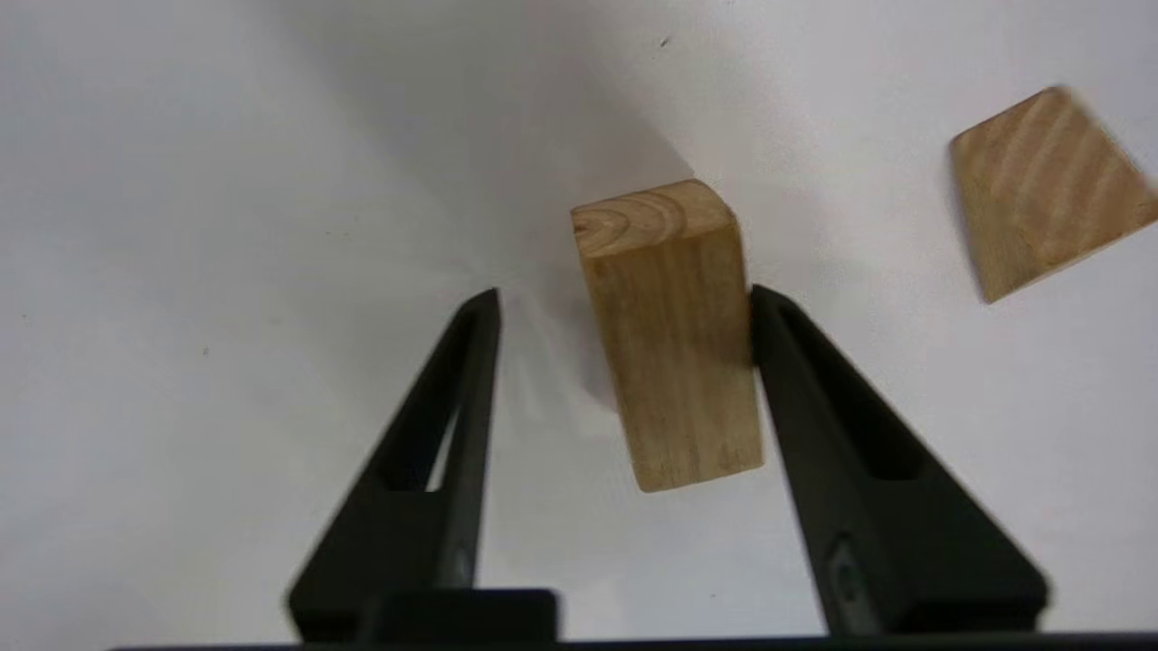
- estimated width of the arched block near column 673, row 344: 30 millimetres.
- the arched block near column 673, row 344 length estimate: 68 millimetres.
- true distance the striped triangular block near column 1041, row 191 to the arched block near column 673, row 344: 85 millimetres.
